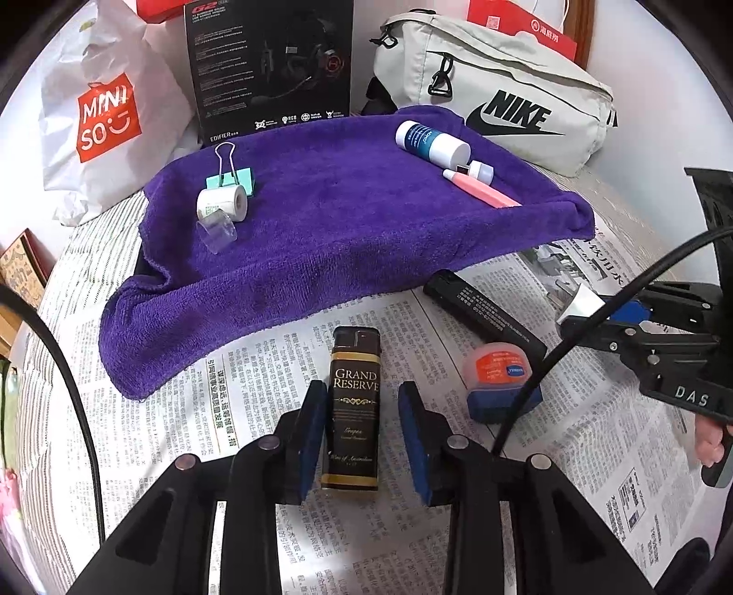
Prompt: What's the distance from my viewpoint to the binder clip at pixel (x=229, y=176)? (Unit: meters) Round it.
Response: 0.20 m

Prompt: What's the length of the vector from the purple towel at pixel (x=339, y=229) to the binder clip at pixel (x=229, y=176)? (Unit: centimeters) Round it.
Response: 11 cm

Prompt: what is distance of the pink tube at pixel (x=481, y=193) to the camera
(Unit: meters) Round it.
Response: 0.21 m

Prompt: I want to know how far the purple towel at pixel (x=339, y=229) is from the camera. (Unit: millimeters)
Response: 185 mm

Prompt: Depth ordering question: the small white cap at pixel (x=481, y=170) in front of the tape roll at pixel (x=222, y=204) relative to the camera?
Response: Nope

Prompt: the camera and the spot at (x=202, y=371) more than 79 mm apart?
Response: Yep

